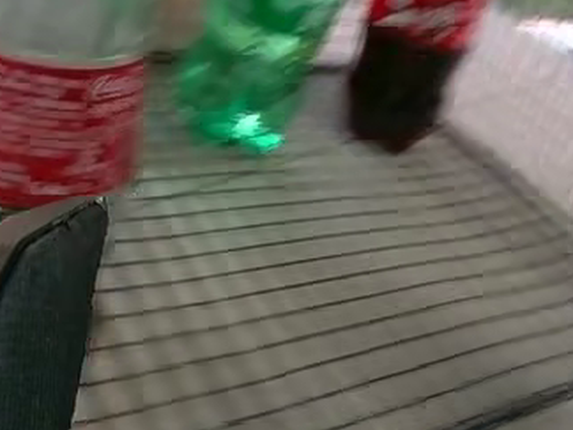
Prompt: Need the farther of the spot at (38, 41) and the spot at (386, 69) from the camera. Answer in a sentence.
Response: The farther one is the spot at (386, 69).

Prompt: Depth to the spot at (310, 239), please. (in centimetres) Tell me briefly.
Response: Close to 30.8 centimeters.

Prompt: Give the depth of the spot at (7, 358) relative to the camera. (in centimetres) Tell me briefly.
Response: 7.0 centimeters, roughly.

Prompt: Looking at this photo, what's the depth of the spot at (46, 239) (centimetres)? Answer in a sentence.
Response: I'd estimate 8.0 centimeters.

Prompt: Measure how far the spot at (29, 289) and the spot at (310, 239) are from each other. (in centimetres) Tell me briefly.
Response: Roughly 23.7 centimeters.

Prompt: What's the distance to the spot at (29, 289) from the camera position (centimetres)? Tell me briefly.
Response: Roughly 7.5 centimeters.

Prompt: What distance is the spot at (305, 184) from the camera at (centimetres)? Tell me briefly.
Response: 34.7 centimeters, roughly.

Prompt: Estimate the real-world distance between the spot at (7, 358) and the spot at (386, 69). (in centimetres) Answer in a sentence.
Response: It's about 33.7 centimeters.

